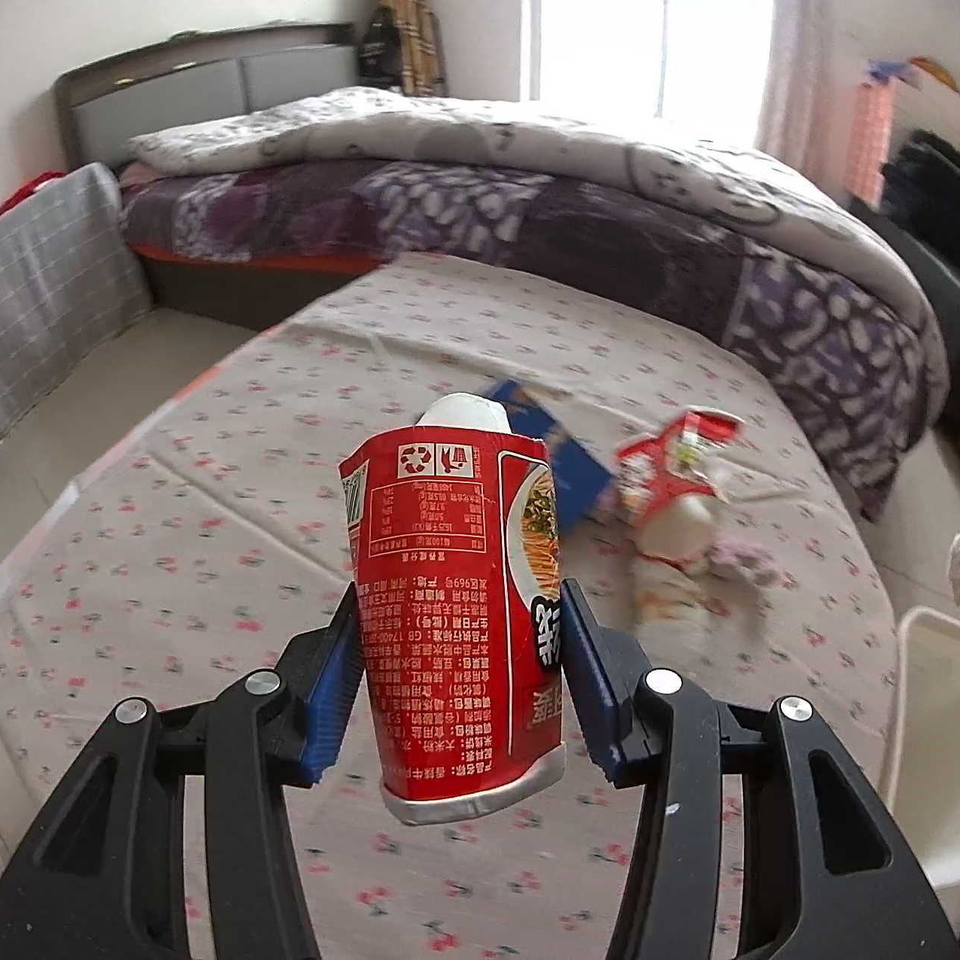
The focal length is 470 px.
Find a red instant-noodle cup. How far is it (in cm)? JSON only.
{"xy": [454, 584], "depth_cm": 9.3}
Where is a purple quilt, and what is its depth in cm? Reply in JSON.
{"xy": [548, 208], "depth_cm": 46.9}
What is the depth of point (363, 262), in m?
0.606
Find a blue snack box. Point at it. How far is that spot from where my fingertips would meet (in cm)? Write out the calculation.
Where the fingertips would meet: pixel (462, 601), depth ≈ 13.1 cm
Blue snack box: pixel (571, 463), depth ≈ 27.2 cm
Ahead = object depth − fingertip depth = 27.2 − 13.1 = 14.1 cm
Right of the fingertips ≈ 6.4 cm
Down from the fingertips ≈ -4.5 cm
Distance = √(ahead² + right² + down²) = √(14.1² + 6.4² + (-4.5)²) = 16.1 cm
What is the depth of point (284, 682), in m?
0.074
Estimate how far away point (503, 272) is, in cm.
48.8
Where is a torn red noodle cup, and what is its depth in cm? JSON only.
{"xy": [668, 470], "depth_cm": 23.7}
